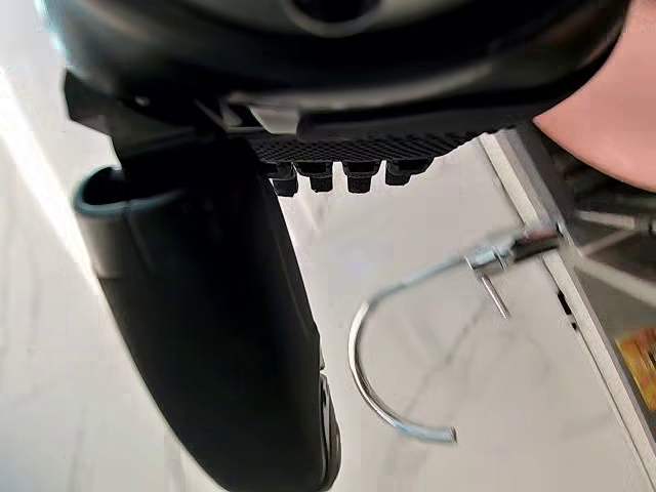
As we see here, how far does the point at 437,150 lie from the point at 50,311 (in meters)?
0.834

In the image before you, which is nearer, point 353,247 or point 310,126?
point 310,126

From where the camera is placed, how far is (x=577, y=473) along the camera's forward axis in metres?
0.532

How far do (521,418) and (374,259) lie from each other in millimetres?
375

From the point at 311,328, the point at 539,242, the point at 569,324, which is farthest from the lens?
the point at 569,324

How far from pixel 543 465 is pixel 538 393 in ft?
0.467

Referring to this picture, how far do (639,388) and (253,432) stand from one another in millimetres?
545

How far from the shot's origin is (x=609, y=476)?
0.519 m

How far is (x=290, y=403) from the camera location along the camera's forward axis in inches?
2.36

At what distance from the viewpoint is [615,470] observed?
0.515m

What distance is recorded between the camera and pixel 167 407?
2.13 inches

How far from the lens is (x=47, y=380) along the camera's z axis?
2.190 feet

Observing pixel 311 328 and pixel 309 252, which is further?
pixel 309 252

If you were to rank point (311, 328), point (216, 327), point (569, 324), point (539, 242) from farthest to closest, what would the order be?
point (569, 324)
point (539, 242)
point (311, 328)
point (216, 327)

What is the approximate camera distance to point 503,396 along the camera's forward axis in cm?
54.1

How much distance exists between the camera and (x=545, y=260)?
0.491 meters

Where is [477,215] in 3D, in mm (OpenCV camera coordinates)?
(238, -58, 512)

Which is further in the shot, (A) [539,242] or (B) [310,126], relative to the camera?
(A) [539,242]

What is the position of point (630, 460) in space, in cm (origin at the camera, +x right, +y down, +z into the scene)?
(50.3, 35.4, 50.5)

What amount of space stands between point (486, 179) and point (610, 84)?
0.850 feet

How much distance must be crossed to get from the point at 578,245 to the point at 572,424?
0.369 m

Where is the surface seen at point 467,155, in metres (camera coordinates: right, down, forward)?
(0.219, -0.155, 0.504)

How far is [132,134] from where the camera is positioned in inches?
1.91
